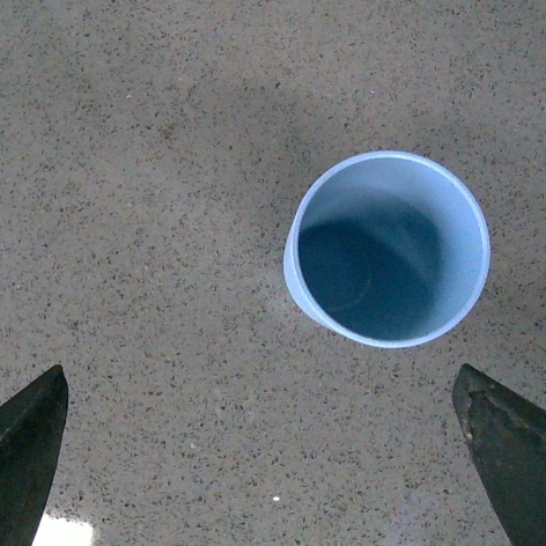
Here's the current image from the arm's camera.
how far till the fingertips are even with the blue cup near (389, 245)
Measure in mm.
Around 159 mm to go.
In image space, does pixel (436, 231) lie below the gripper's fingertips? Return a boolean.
False.
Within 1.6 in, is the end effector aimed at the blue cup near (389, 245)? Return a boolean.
false
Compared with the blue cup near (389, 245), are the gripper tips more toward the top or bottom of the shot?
The gripper tips are nearer the bottom of the shot than the blue cup near (389, 245).
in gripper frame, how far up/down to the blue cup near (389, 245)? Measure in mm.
Shift 42 mm down.
